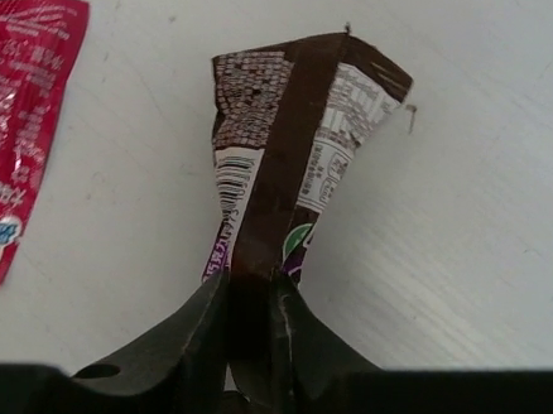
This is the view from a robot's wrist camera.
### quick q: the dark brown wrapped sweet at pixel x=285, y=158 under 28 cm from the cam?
yes

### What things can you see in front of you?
a brown and white wrapper, a red packet, gripper fingers

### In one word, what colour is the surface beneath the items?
White

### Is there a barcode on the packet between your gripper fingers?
Yes, there is a barcode on its white part.

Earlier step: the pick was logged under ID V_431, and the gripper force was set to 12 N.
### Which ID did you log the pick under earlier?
The pick was logged under ID V_431.

